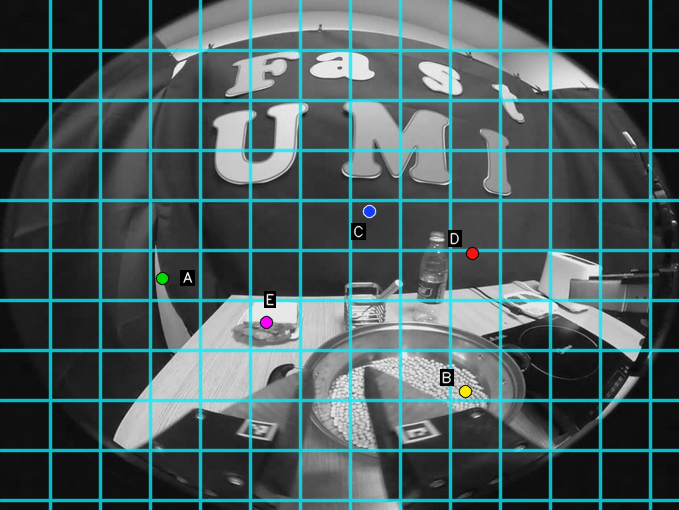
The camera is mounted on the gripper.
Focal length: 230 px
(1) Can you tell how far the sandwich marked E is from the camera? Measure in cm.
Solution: Approximately 40.2 cm.
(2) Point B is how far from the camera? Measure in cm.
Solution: 22.4 cm or so.
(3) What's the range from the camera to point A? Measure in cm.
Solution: I'd estimate 65.9 cm.
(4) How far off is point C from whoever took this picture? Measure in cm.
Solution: Roughly 70.1 cm from the viewpoint.
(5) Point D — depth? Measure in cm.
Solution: Maybe 75.2 cm.
